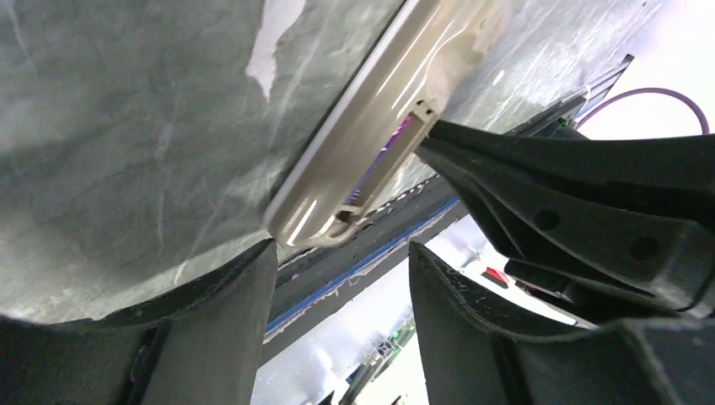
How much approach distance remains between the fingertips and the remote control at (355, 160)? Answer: 16mm.
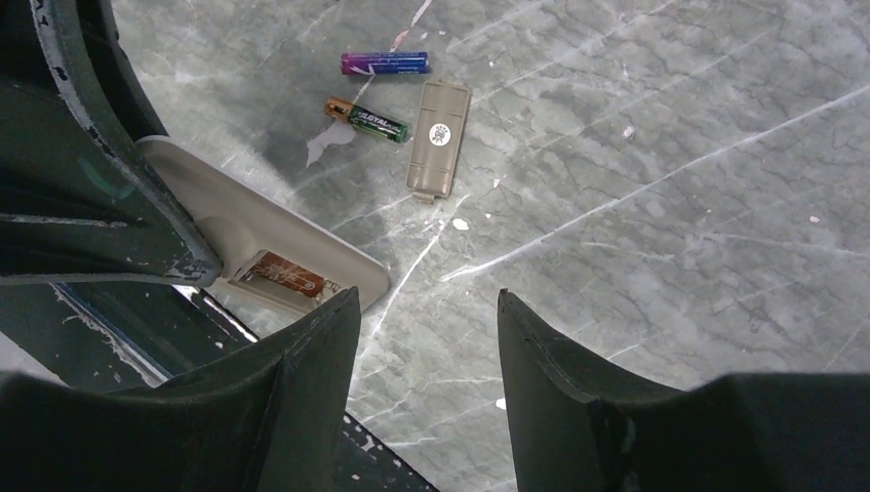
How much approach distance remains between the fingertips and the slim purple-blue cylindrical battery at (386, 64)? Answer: 125mm.
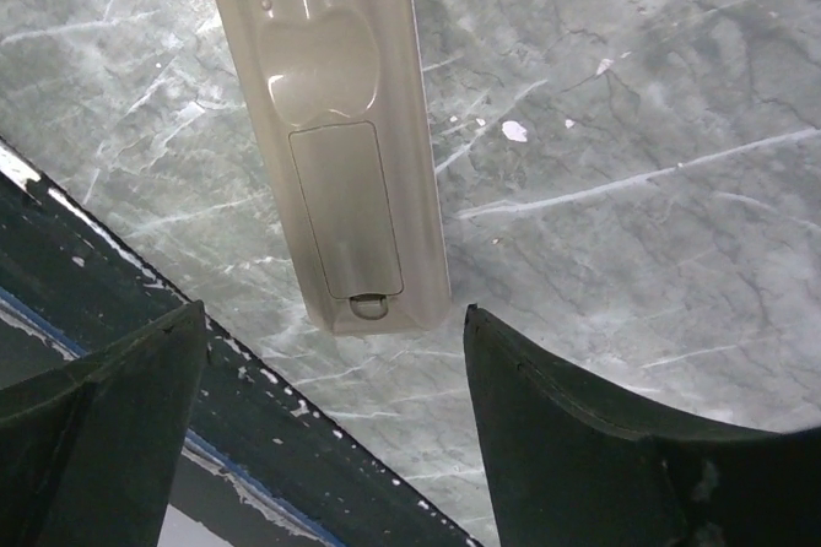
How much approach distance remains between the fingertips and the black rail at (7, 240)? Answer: 54mm.
